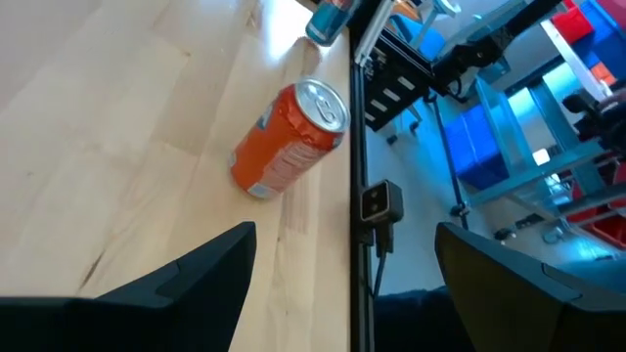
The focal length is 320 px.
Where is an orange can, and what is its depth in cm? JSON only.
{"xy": [296, 132], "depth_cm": 24.4}
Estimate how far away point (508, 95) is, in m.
2.837
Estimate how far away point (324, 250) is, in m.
0.347
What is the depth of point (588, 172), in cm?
197.8
